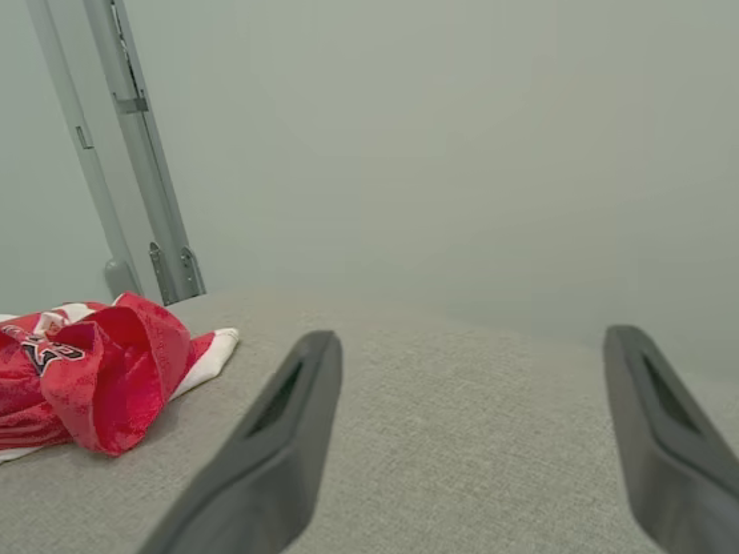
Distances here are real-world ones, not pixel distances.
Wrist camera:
(1) How much is the distance from the point at (4, 398) to the point at (236, 340)?
Solution: 5.9 inches
(2) How much is the distance from the point at (421, 63) to the point at (108, 91)?
Solution: 24.3 inches
(3) How much is the distance from the point at (705, 485) to the point at (341, 97)?
Solution: 33.1 inches
